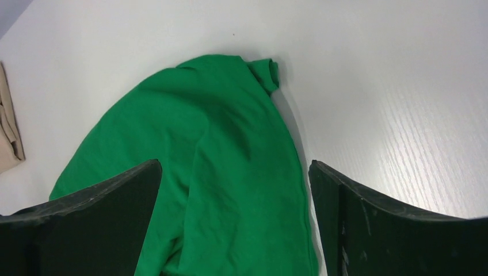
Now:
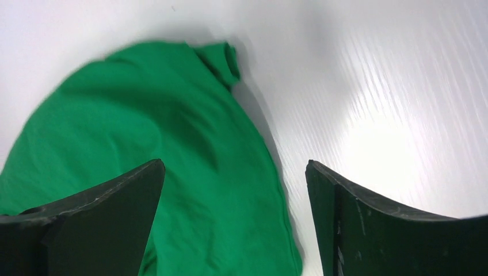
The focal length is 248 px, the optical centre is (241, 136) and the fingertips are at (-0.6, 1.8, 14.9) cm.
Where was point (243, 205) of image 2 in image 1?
[268, 201]
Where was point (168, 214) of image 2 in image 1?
[202, 200]
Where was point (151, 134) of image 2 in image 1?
[199, 127]
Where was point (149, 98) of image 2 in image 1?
[204, 97]
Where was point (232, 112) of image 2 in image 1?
[269, 114]
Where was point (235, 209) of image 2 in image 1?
[260, 204]
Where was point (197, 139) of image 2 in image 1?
[236, 134]
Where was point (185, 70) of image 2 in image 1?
[236, 77]
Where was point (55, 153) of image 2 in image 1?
[119, 140]
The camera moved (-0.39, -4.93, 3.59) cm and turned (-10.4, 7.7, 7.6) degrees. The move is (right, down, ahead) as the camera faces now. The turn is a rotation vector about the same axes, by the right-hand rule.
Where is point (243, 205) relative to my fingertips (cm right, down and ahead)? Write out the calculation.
Match in image 1: (268, 201)
Lens distortion: small
Without the rotation = (268, 201) rotated by (10.4, -7.7, -7.6) degrees = (239, 153)
Disparity in y = 153 - 205 = -52 px
Pixels from centre = 153 - 136 = 17 px
Depth = (focal length × move down - pixels from centre × move ahead) / disparity = (248 × (-4.93) - 17 × 3.59) / (-52) = (-1222.64 - 61.03) / (-52) = -1283.67 / (-52) = 24.7 cm
Right of the camera = (x - centre x) × depth / focal length = (243 - 241) × 24.7 / 248 = 0.2 cm
Down from the camera = (y - centre y) × depth / focal length = (205 - 136) × 24.7 / 248 = 6.9 cm
From the fingertips = (right, down, depth) - fingertips = (0.2, 6.9, 24.7) - (-0.6, 1.8, 14.9) = (0.8, 5.1, 9.8) cm
Between the fingers? no
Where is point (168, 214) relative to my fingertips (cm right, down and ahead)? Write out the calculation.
Match in image 1: (202, 200)
Lens distortion: small
Without the rotation = (202, 200) rotated by (10.4, -7.7, -7.6) degrees = (175, 162)
Disparity in y = 162 - 214 = -52 px
Pixels from centre = 162 - 136 = 26 px
Depth = (focal length × move down - pixels from centre × move ahead) / disparity = (248 × (-4.93) - 26 × 3.59) / (-52) = (-1222.64 - 93.34) / (-52) = -1315.98 / (-52) = 25.3 cm
Right of the camera = (x - centre x) × depth / focal length = (168 - 241) × 25.3 / 248 = -7.4 cm
Down from the camera = (y - centre y) × depth / focal length = (214 - 136) × 25.3 / 248 = 8.0 cm
From the fingertips = (right, down, depth) - fingertips = (-7.4, 8.0, 25.3) - (-0.6, 1.8, 14.9) = (-6.8, 6.2, 10.4) cm
Between the fingers? no
